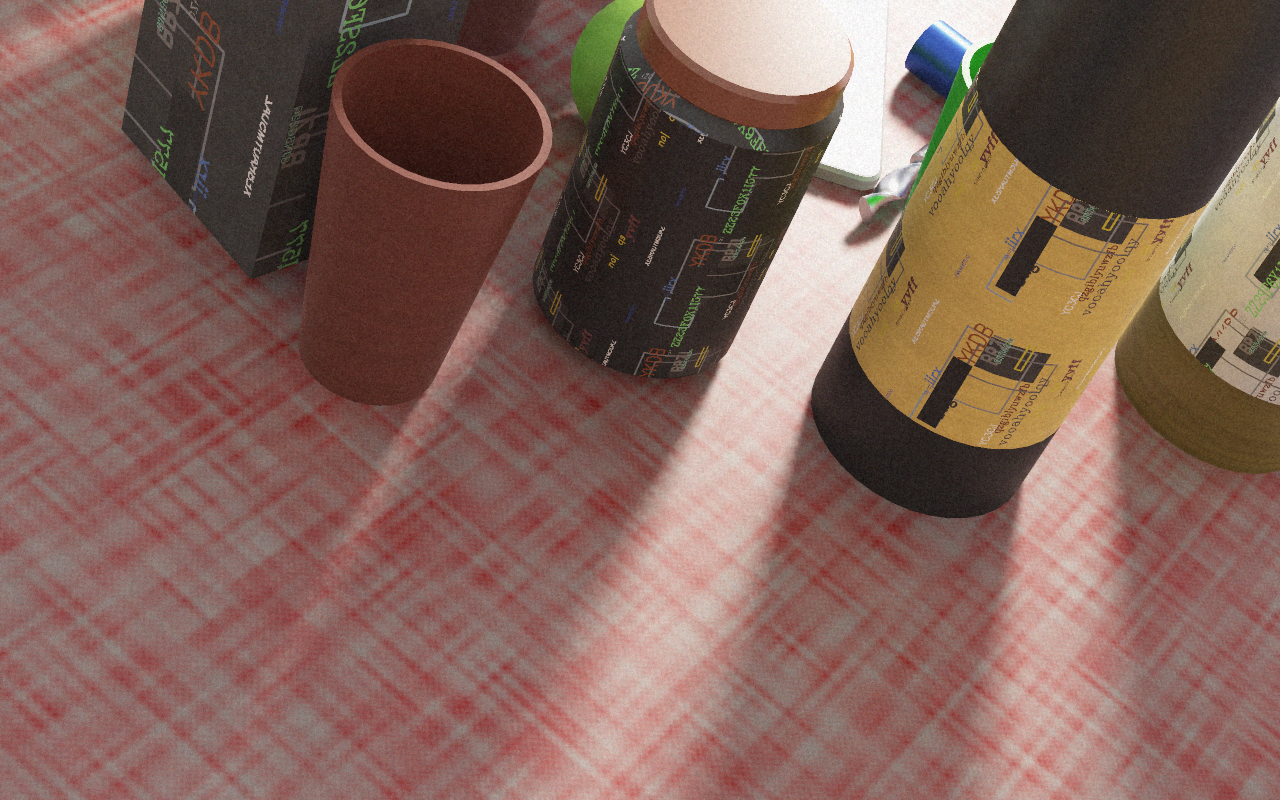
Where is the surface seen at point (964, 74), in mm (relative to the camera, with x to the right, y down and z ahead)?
(122, -122, 814)

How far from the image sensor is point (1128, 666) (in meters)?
0.779

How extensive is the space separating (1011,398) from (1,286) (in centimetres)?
34.9

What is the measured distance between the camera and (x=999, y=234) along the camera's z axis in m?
0.712

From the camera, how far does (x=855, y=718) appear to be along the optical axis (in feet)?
2.375

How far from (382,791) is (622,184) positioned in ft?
0.734

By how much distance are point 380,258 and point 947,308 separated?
7.62 inches

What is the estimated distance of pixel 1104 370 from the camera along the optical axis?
0.887 metres

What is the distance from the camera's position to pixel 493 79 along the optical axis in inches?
28.18

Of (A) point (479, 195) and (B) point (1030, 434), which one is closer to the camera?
(A) point (479, 195)

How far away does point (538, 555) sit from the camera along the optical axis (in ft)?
2.394

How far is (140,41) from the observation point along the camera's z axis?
774 millimetres

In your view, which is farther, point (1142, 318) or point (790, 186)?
point (1142, 318)

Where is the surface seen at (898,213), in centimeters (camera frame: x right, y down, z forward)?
(10.9, -7.9, 91.5)

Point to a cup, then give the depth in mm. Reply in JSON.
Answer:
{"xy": [408, 226], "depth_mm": 680}

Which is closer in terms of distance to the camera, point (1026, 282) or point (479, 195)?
point (479, 195)

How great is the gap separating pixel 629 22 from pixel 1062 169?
0.518 ft

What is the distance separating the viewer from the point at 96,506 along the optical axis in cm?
68.8
